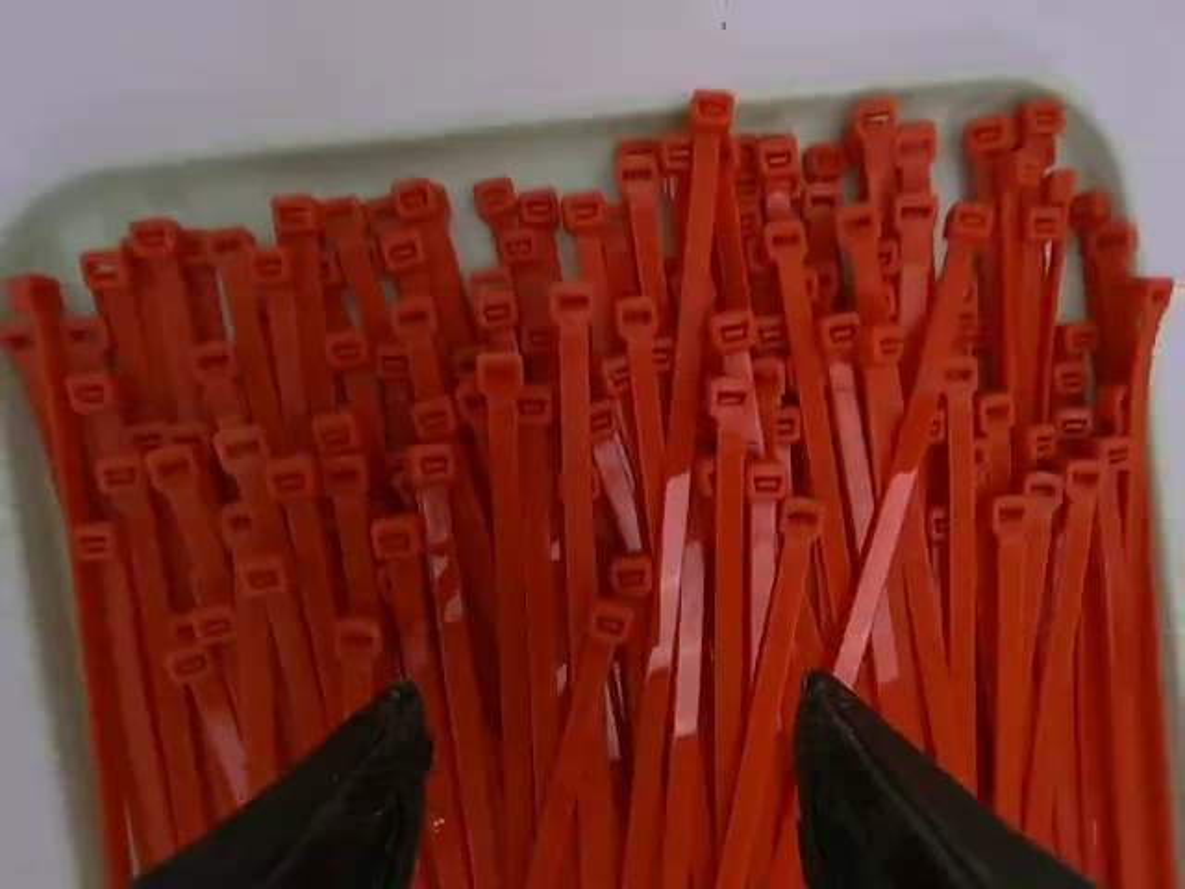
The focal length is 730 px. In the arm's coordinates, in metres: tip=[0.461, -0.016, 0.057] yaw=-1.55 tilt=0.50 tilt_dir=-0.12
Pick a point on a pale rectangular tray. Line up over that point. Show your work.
Pale rectangular tray: at (280, 167)
Going straight down, the gripper lands at: (591, 626)
Gap right in the image: about -0.068 m
Gap up in the image: about 0.100 m
Image right, in the arm's axes = (cos(yaw), sin(yaw)) = (cos(-1.55), sin(-1.55)) = (0.021, -1.000)
Image up, in the arm's axes = (-sin(yaw), cos(yaw)) = (1.000, 0.021)
Move = gap right * image right + gap up * image up = -0.068 * (0.021, -1.000) + 0.100 * (1.000, 0.021) = (0.099, 0.070) m
Target = tip + move = (0.461, -0.016) + (0.099, 0.070) = (0.560, 0.054) m
Length of the move = sqrt(0.099^2 + 0.070^2) = 0.121 m
Lined up already (within 0.02 m)? 0.121 >= 0.02, so no
